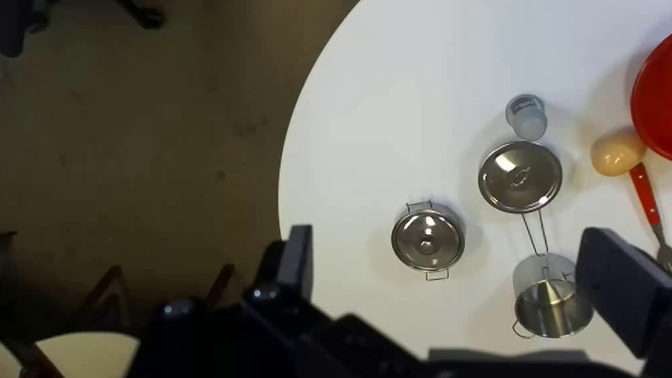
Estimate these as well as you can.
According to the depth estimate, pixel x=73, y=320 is 2.04 metres from the camera.
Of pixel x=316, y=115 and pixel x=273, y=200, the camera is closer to pixel x=316, y=115.
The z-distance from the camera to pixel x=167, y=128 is 1.74 metres.
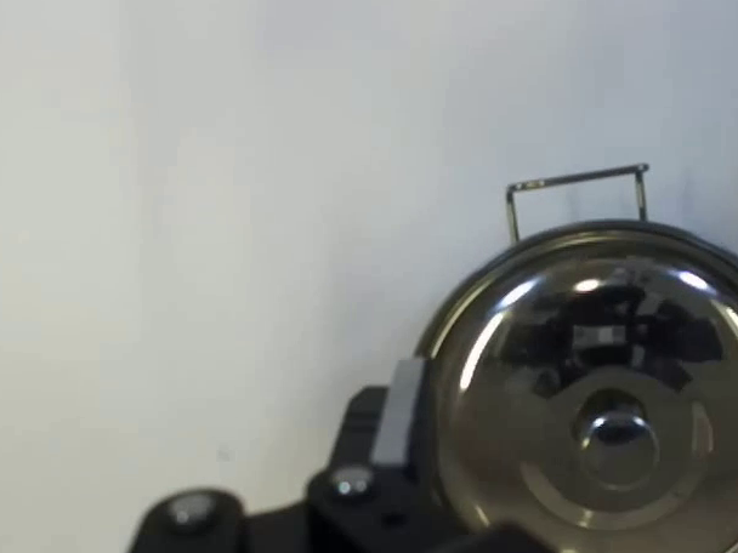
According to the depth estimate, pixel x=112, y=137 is 0.25 metres from the camera.
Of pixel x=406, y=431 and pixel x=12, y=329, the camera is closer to pixel x=406, y=431.
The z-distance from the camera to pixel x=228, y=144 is 0.24 metres.
